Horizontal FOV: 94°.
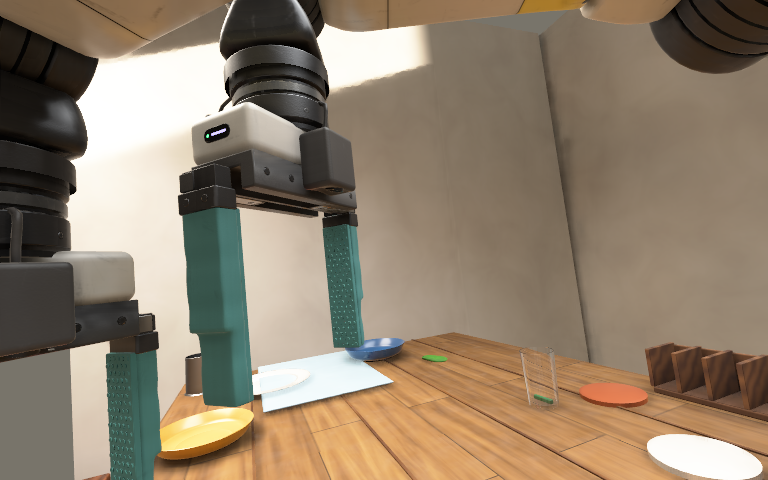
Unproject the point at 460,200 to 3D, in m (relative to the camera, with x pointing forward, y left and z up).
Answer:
(2.582, -0.548, 0.283)

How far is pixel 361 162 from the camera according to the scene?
7.701 feet

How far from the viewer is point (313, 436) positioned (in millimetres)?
848

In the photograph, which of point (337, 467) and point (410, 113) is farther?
point (410, 113)

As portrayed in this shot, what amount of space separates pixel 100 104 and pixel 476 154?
2307 mm

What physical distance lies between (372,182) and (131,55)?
4.886 ft

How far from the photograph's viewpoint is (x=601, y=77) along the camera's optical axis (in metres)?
2.593

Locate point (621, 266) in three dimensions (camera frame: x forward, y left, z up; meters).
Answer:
(2.556, -1.684, -0.188)

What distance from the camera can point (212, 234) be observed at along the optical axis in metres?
0.175

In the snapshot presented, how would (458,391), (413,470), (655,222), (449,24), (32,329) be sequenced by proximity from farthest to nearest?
1. (449,24)
2. (655,222)
3. (458,391)
4. (413,470)
5. (32,329)

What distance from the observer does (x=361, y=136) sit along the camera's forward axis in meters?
2.369

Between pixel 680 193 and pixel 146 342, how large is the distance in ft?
9.122

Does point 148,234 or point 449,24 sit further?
point 449,24

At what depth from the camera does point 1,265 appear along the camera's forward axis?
139 millimetres

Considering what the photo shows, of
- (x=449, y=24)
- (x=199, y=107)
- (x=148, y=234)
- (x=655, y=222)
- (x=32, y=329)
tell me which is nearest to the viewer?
(x=32, y=329)

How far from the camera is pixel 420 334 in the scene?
235.0 cm

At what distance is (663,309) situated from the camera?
2317 millimetres

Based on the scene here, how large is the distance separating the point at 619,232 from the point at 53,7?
3.007 metres

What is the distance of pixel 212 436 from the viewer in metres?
0.895

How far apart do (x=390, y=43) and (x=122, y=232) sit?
204.6cm

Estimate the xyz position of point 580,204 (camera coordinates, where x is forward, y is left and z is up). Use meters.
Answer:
(2.829, -1.542, 0.279)

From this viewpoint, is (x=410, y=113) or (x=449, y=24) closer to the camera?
(x=410, y=113)

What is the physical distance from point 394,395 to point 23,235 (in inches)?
40.75
